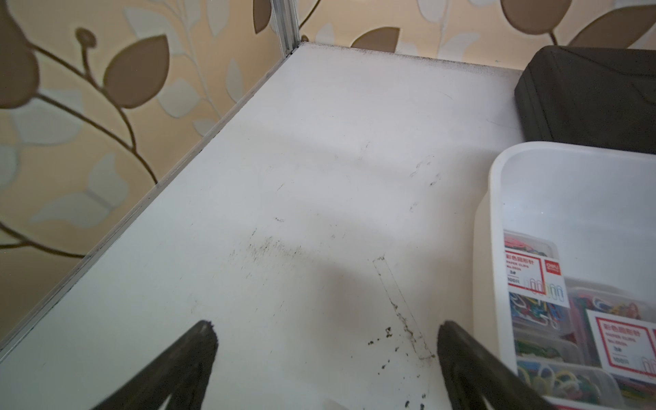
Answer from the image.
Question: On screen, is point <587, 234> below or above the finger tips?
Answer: Above.

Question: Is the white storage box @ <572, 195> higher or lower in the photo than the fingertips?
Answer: Higher.

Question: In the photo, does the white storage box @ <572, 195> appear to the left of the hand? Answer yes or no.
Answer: no

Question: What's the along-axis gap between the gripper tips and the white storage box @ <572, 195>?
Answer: Approximately 0.125 m.

